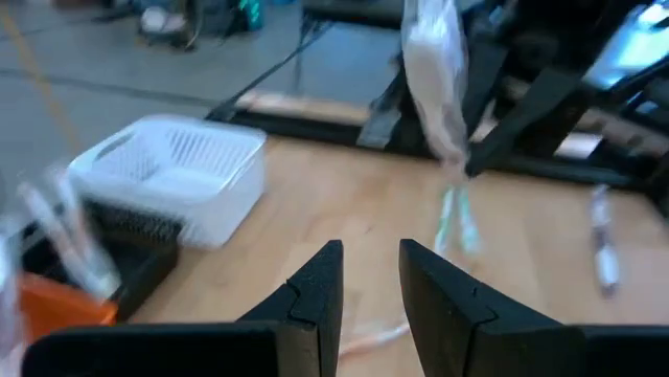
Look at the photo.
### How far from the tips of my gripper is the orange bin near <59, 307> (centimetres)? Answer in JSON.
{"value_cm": 30.3}

